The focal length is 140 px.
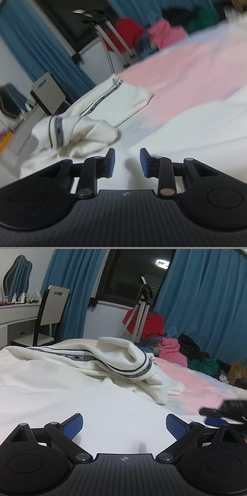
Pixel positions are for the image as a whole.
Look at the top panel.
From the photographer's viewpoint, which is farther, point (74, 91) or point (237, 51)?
point (74, 91)

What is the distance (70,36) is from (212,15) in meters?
1.711

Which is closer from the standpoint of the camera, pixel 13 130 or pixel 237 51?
pixel 237 51

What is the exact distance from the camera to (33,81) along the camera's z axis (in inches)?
71.67

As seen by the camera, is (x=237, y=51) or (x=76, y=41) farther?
(x=76, y=41)

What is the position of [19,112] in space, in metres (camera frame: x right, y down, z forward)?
(-1.375, -0.139, 1.490)

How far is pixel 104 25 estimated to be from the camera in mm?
1029

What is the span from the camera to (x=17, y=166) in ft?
3.113

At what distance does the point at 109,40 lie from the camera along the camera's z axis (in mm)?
1011

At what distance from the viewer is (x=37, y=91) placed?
117.4 centimetres

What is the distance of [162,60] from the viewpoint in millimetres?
434

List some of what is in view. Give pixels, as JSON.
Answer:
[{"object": "white cloth", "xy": [200, 136]}]

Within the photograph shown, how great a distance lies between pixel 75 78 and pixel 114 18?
37.36 inches

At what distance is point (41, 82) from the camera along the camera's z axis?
1.236 m

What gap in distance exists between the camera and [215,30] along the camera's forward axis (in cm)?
35.8

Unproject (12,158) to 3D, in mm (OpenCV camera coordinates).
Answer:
(-990, 318, 946)

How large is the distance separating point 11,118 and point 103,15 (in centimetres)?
158.3

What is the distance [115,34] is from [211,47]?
104.4 cm
